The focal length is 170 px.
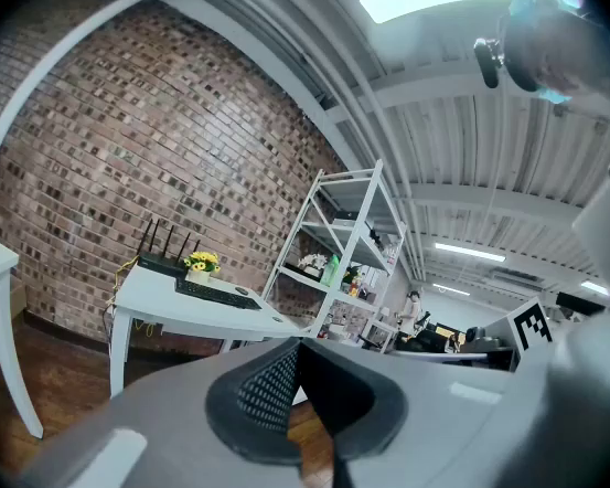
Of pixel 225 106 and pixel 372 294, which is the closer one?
pixel 225 106

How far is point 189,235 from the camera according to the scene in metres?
0.847

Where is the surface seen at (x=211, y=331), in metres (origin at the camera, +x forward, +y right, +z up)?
(0.496, -0.334, -0.311)

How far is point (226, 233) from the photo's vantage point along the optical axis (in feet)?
3.509

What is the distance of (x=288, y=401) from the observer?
7.4 centimetres

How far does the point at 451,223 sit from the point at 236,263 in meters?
3.700

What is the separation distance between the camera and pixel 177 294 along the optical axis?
0.536 meters

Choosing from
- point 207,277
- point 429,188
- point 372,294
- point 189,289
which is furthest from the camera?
point 429,188

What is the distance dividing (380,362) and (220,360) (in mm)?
77

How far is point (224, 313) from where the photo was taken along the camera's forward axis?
61.0 centimetres

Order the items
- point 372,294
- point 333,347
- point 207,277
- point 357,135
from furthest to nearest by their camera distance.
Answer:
1. point 357,135
2. point 372,294
3. point 207,277
4. point 333,347

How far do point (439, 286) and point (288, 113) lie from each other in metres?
5.722

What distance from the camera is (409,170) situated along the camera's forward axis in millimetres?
2168

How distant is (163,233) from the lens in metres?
0.792

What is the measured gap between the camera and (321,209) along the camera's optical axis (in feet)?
5.497

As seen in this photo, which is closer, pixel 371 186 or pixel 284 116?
pixel 371 186

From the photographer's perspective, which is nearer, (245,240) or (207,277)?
(207,277)

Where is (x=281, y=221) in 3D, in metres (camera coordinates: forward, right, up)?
(1.367, -0.191, 0.189)

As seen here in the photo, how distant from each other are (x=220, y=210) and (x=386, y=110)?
201.3 centimetres

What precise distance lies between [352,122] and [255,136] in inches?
39.02

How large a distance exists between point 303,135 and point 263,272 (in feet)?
4.150

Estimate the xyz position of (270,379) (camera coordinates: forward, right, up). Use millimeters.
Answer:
(63, -16, -63)

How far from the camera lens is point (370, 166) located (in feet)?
6.761
